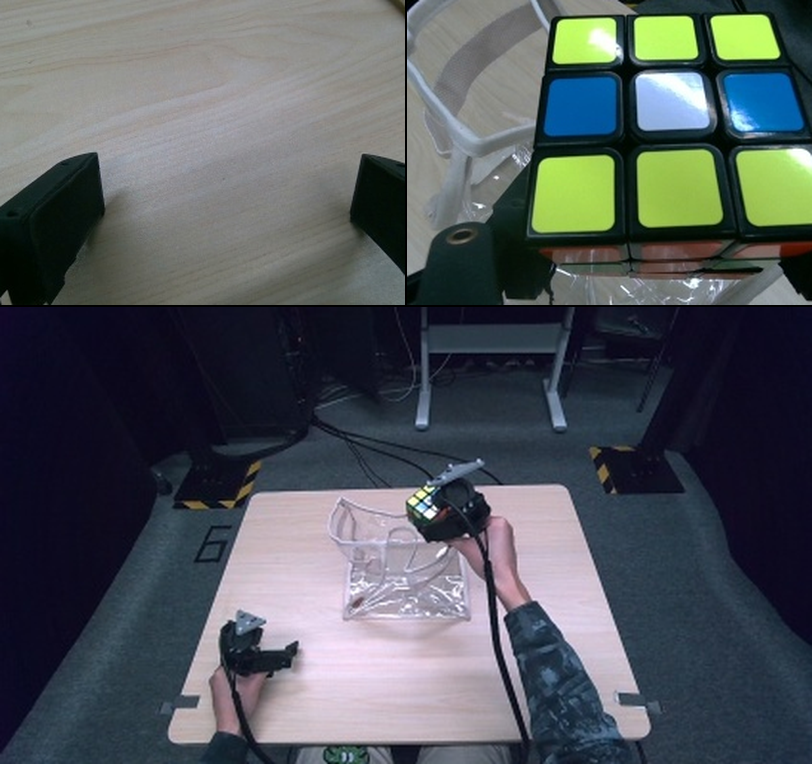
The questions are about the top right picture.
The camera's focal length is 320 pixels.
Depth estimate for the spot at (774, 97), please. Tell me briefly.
About 0.073 m from the camera.

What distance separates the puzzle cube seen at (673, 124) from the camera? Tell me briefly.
Depth: 0.073 m.

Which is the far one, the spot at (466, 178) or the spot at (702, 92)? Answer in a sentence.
It's the spot at (466, 178).

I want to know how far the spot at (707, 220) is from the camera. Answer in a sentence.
It's about 0.062 m away.

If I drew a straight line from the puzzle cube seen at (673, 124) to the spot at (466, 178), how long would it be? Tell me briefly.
About 0.124 m, straight-line.

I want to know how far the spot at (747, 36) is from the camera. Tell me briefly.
Estimated at 0.082 m.

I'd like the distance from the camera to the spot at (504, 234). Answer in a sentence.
It's about 0.075 m away.

